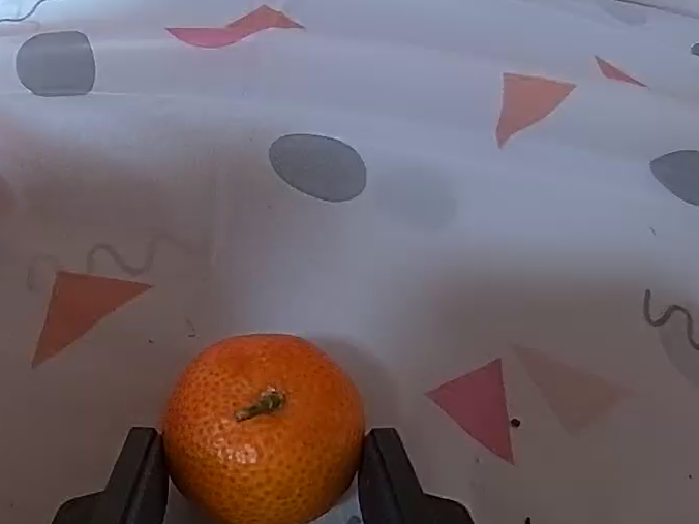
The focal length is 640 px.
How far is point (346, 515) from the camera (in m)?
0.128
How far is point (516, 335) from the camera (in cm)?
16.0
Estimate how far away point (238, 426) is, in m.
0.108
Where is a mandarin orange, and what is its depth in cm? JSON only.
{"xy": [266, 433], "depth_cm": 10.7}
